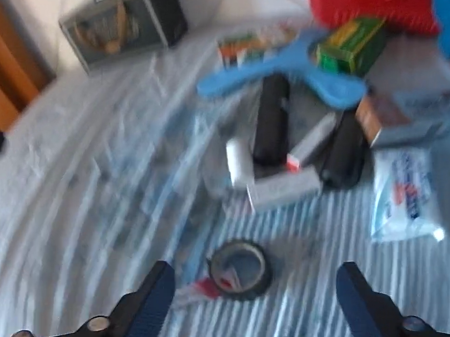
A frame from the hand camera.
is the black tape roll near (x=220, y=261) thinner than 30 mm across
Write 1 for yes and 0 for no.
0
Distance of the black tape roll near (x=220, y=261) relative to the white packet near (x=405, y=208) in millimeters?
Approx. 179 mm
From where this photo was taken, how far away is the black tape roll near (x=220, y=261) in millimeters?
Approx. 264 mm
